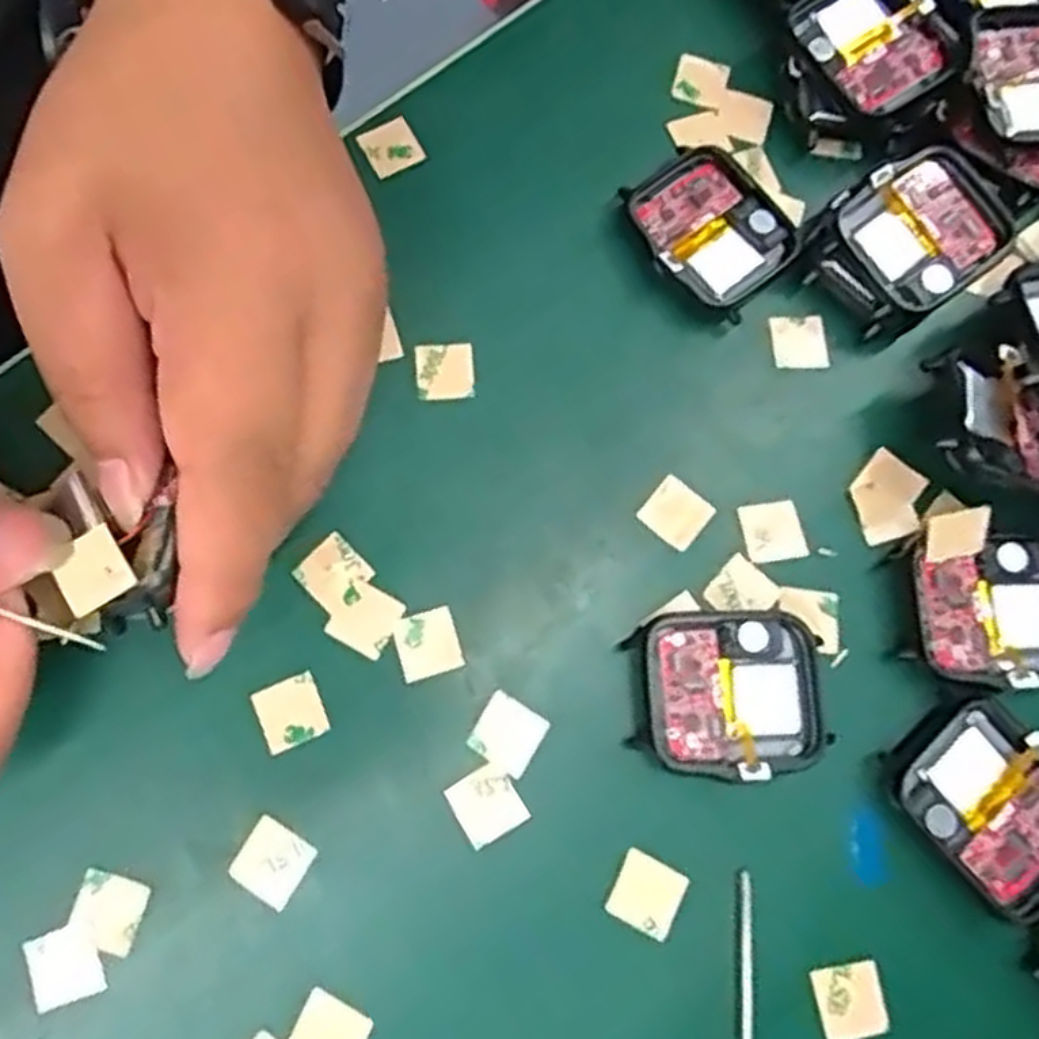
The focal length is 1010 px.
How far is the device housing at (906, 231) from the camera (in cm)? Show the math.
Edges: (829, 297), (986, 181)
Physical size ≈ 5.4 cm
Size in the image = √((986 - 829)² + (297 - 181)²) = 195 px
Distance = focal length × physical size / size in the image = 1010 × 5.4 / 195 = 28.0 cm
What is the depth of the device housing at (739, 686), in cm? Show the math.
Edges: (635, 739), (831, 739)
Physical size ≈ 4.8 cm
Size in the image = 831 - 635 = 196 px
Distance = focal length × physical size / size in the image = 1010 × 4.8 / 196 = 24.7 cm
